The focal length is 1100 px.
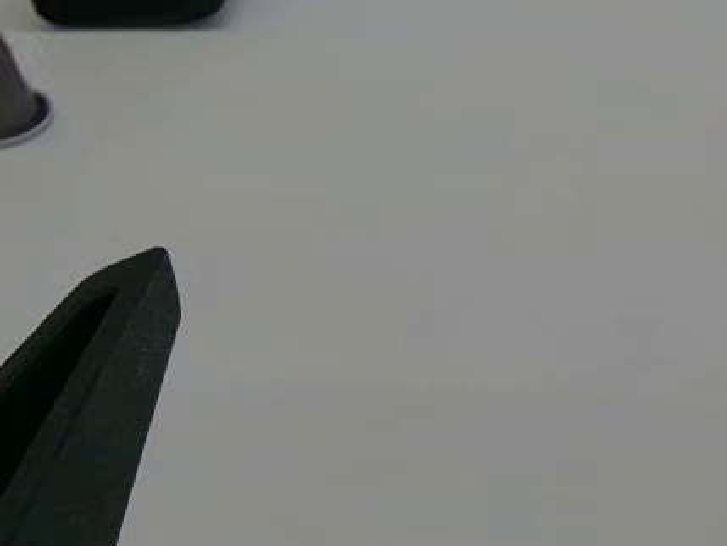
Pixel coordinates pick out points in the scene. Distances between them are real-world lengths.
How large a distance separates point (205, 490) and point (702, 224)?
164mm

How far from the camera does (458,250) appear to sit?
0.308m

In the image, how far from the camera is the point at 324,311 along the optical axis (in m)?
0.290

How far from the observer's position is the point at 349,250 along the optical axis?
31.0 cm

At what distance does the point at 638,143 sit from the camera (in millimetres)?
352

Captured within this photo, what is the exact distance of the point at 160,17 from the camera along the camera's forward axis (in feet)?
1.402

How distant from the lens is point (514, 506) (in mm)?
232

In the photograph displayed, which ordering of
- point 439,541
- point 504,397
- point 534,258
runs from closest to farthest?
point 439,541
point 504,397
point 534,258

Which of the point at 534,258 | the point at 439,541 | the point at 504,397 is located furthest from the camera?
the point at 534,258

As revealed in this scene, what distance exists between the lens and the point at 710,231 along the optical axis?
0.310m

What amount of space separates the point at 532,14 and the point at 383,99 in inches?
3.56

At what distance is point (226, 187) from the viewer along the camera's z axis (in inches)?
13.40

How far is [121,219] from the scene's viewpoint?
0.327 meters

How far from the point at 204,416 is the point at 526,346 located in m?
0.081

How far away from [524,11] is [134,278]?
346 millimetres

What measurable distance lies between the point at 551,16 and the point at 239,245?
186mm

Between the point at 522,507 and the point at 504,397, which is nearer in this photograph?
the point at 522,507

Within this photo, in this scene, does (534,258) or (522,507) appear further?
(534,258)

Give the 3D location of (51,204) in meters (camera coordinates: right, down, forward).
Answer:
(-0.090, -0.020, 0.335)

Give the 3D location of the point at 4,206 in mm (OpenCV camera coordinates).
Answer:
(-104, -19, 336)

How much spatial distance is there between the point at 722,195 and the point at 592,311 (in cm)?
7.2

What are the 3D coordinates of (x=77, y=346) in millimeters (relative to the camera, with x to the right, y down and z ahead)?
(-27, 7, 109)
